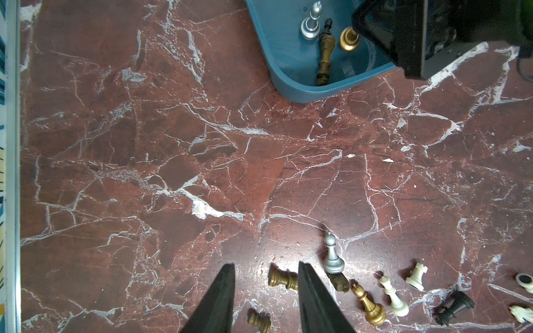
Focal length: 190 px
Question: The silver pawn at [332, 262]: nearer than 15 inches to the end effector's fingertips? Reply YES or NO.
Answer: YES

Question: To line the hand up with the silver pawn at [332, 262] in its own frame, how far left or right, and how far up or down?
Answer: right by 3.1 inches, down by 4.2 inches

